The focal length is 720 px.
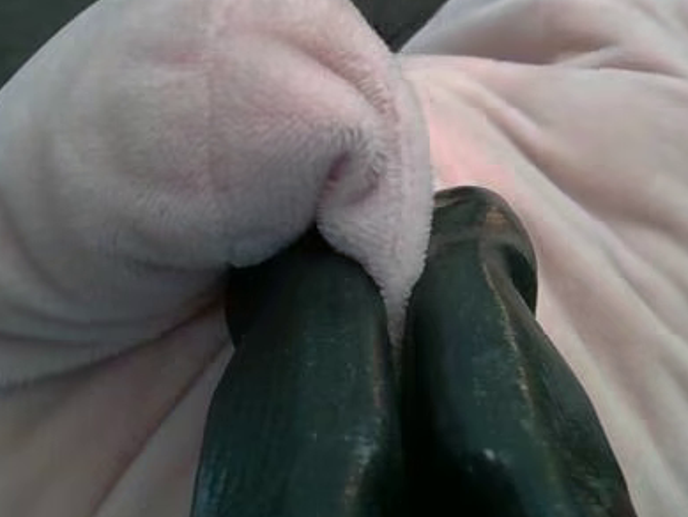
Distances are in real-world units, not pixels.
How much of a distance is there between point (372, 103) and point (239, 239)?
0.065 feet

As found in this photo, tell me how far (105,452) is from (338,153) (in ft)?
0.220

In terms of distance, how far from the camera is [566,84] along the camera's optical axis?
0.149m

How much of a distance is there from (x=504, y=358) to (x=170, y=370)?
0.195 ft

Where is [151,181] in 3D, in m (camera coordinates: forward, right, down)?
(0.072, -0.020, -0.008)

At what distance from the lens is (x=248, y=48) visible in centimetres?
7.1

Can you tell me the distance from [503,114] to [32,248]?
0.301 ft

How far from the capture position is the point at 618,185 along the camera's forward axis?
5.40 inches

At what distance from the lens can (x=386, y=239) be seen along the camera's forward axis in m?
0.071

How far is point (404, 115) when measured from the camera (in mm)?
75

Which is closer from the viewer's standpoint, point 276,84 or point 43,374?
point 276,84

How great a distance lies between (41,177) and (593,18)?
0.451 feet

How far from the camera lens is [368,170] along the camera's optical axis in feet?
0.235

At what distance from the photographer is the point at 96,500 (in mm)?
111

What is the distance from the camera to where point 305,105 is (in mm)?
70

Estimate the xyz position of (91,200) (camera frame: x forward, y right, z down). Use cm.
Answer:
(7.5, -2.7, -0.6)

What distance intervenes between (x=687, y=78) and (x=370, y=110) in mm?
119

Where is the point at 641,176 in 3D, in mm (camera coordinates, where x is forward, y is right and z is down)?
(139, 58, -16)

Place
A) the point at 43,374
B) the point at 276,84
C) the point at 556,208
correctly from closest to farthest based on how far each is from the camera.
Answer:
the point at 276,84
the point at 43,374
the point at 556,208

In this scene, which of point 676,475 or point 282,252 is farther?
point 676,475

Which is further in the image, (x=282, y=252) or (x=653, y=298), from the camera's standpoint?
(x=653, y=298)

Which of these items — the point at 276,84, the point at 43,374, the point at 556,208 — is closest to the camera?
the point at 276,84

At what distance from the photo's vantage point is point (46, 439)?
0.112 m
